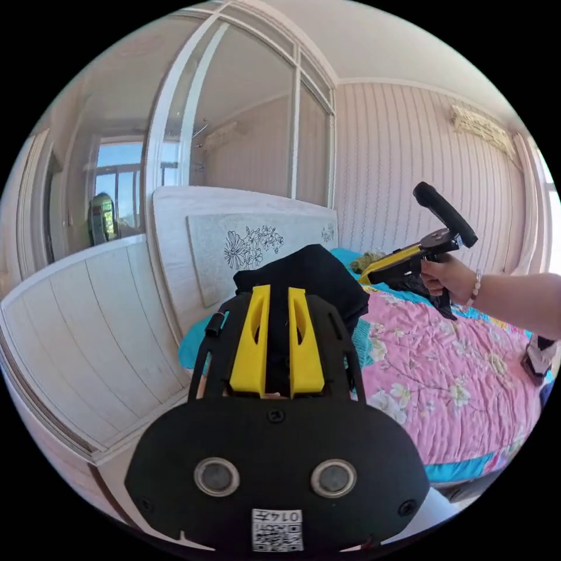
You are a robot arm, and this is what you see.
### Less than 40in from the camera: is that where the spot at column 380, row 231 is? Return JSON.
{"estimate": false}

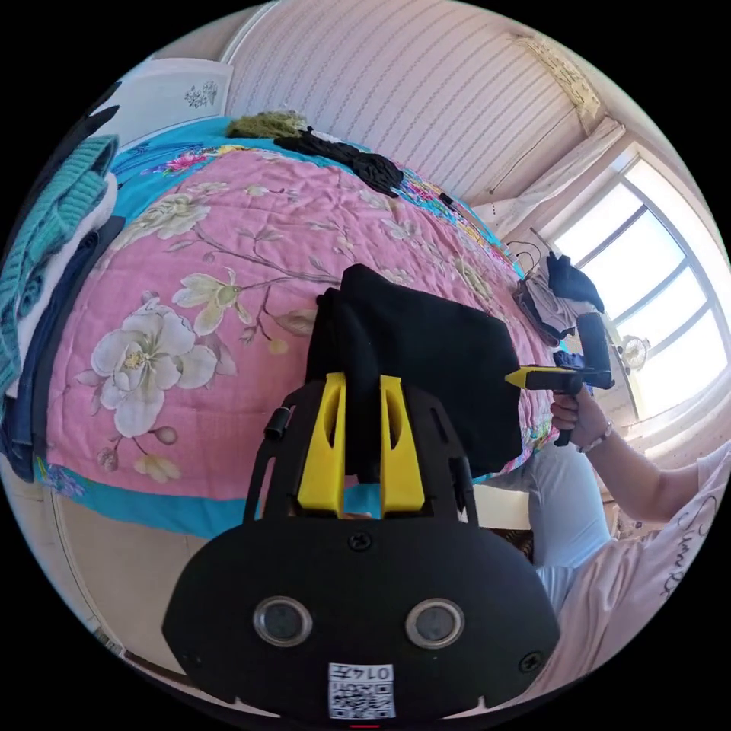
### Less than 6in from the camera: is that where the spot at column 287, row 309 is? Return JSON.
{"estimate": false}

